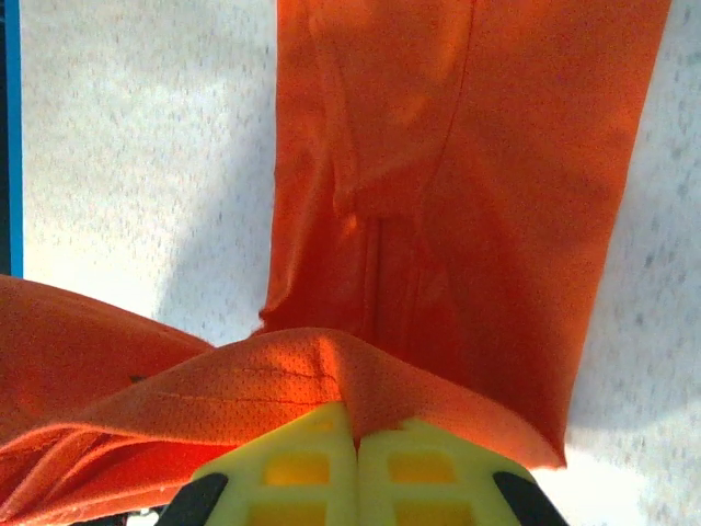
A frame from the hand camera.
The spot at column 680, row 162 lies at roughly 20.5 cm from the camera.
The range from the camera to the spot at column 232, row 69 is 35.4 cm.
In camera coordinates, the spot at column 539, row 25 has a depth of 22.6 cm.
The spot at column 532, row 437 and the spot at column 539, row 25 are 21.9 cm apart.
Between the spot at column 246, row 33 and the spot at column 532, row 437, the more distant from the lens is the spot at column 246, row 33.
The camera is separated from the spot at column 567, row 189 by 22.6 cm.
